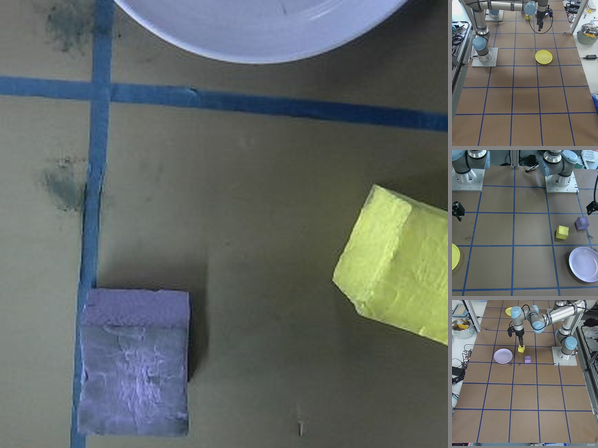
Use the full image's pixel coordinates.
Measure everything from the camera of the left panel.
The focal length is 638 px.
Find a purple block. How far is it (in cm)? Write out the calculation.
Location: (135, 362)
Edges: (132, 434), (134, 290)
Apparent span = sqrt((134 - 132)^2 + (434 - 290)^2) = 144 px
Actual span ≈ 8.1 cm
Distance = focal length * actual span / apparent span = 638 * 8.1 / 144 = 35.9 cm
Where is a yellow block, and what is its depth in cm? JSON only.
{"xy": [428, 268], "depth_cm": 30.8}
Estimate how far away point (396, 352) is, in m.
0.38
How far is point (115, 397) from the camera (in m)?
0.33
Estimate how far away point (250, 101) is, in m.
0.35
